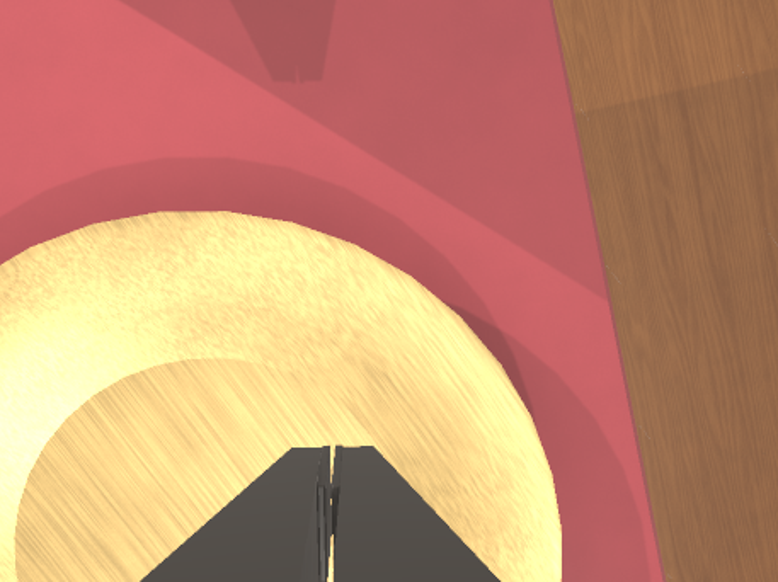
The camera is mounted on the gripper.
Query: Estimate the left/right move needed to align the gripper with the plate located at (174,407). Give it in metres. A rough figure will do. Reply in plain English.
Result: Close to 0.06 m to the left.
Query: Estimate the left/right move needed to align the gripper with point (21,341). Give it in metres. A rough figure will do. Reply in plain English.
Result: Close to 0.11 m to the left.
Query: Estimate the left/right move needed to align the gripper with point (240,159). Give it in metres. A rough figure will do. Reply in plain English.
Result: Close to 0.04 m to the left.
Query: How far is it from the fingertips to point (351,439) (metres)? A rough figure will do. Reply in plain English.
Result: Around 0.12 m to point (351,439).
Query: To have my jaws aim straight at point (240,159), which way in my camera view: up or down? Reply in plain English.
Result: Camera frame says up.
